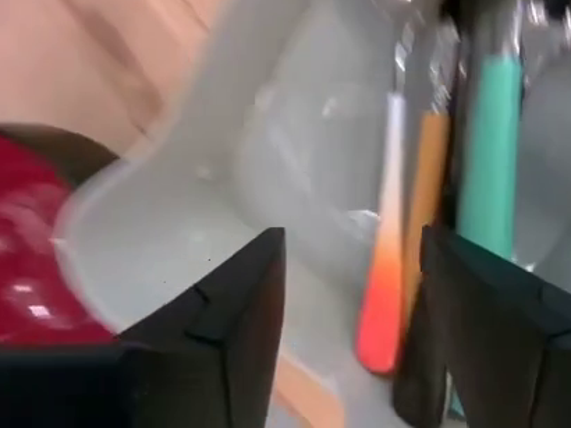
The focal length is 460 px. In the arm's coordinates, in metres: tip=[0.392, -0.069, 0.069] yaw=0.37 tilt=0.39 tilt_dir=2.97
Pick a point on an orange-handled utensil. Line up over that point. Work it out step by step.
Orange-handled utensil: pixel (399, 247)
Where the gripper would land: (395, 210)
Error right in the picture ≈ 0.002 m
Error up in the picture ≈ -0.012 m
Picture right, in the arm's axes = (cos(yaw), sin(yaw)) = (cos(0.37), sin(0.37)) = (0.932, 0.362)
Picture up, in the arm's axes = (-sin(yaw), cos(yaw)) = (-0.362, 0.932)
Move = error right × picture right + error up × picture up = 0.002 × (0.932, 0.362) + (-0.012) × (-0.362, 0.932) = (0.006, -0.010) m
Goal = tip + move = (0.392, -0.069) + (0.006, -0.010) = (0.398, -0.079) m
Distance to move = √(0.006² + (-0.010)²) = 0.012 m
Already lined up (within 0.02 m)? 0.012 < 0.02, so yes
